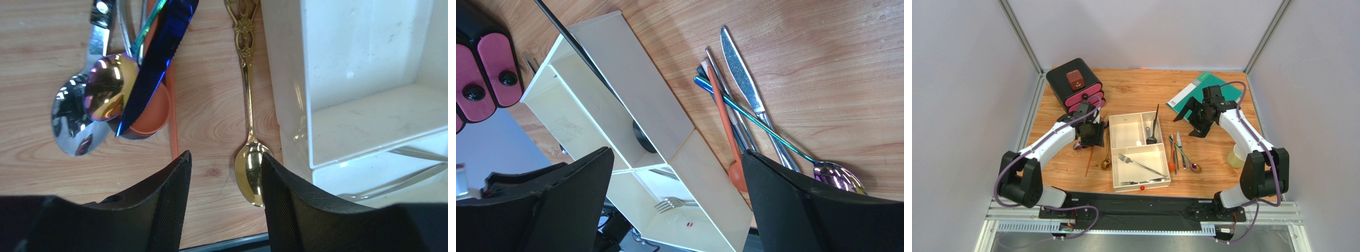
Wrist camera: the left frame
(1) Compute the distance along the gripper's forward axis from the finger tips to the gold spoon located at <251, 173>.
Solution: 26 mm or so.
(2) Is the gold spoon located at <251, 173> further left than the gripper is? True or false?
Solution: false
